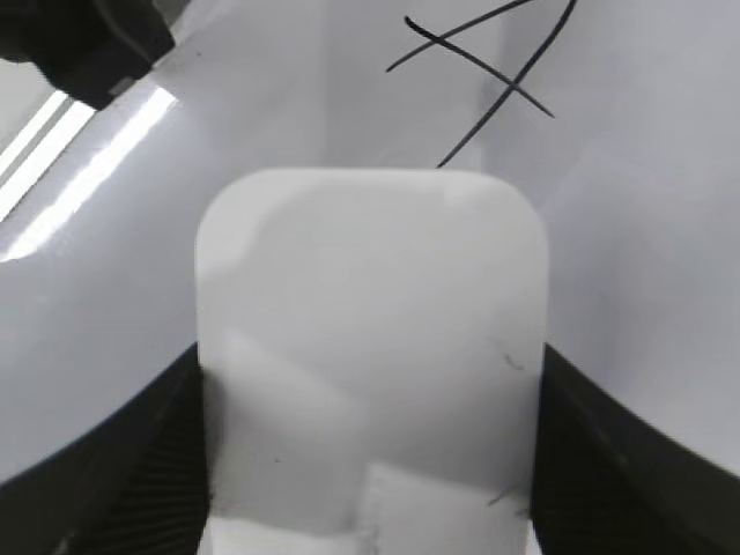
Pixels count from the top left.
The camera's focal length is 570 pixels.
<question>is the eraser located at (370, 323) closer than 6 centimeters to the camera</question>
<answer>no</answer>
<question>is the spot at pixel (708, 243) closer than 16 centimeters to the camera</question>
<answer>no</answer>
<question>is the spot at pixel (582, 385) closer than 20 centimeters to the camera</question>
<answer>yes</answer>
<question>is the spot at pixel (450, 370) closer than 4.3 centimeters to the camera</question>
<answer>no</answer>
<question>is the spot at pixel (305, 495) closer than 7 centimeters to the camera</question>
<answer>no</answer>
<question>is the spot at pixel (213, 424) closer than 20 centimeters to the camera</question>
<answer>yes</answer>
